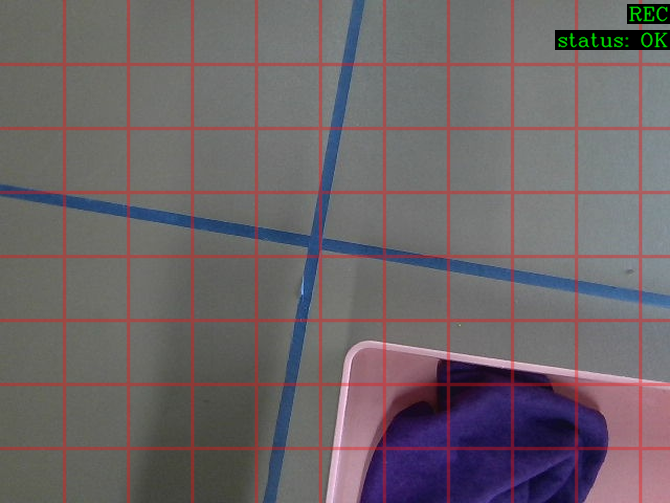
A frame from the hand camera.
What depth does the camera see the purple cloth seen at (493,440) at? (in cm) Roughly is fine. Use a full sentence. Relative to the camera, the purple cloth seen at (493,440) sits at a depth of 37 centimetres.
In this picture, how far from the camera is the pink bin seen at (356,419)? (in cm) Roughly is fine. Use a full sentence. The photo places the pink bin seen at (356,419) at a depth of 39 centimetres.
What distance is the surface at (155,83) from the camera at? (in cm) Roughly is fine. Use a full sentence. In this image, the depth of the surface at (155,83) is roughly 42 centimetres.
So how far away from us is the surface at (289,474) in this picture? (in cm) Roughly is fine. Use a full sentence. The distance from the camera to the surface at (289,474) is 38 centimetres.
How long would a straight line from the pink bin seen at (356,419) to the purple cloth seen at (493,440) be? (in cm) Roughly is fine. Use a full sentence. The Euclidean distance from the pink bin seen at (356,419) to the purple cloth seen at (493,440) measures 11 centimetres.
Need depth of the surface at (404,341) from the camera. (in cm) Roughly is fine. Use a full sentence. The camera sees the surface at (404,341) at a depth of 40 centimetres.
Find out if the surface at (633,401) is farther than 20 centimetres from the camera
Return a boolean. true
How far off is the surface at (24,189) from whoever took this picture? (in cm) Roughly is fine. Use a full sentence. The photo places the surface at (24,189) at a depth of 41 centimetres.
